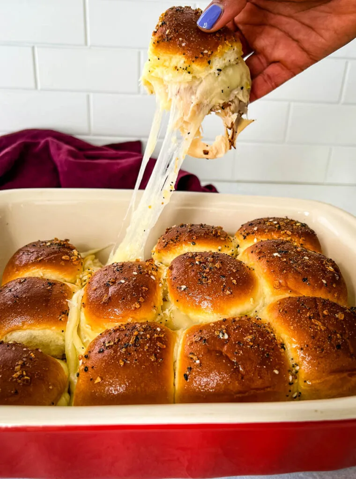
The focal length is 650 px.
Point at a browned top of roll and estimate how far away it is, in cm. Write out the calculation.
Location: (231, 363)
Edge pixels: (177, 364), (287, 362)
Apparent span = sqrt((287 - 177)^2 + (364 - 362)^2) = 110 px
Actual span ≈ 5.9 cm
Depth = focal length * actual span / apparent span = 650 * 5.9 / 110 = 34.9 cm
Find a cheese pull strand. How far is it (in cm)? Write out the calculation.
Location: (158, 181)
Edge pixels: (127, 260), (176, 86)
Apparent span = sqrt((176 - 127)^2 + (260 - 86)^2) = 181 px
Actual span ≈ 12.6 cm
Depth = focal length * actual span / apparent span = 650 * 12.6 / 181 = 45.2 cm
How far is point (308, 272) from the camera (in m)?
0.406
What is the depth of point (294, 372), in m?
0.356
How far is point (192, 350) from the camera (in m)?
0.355
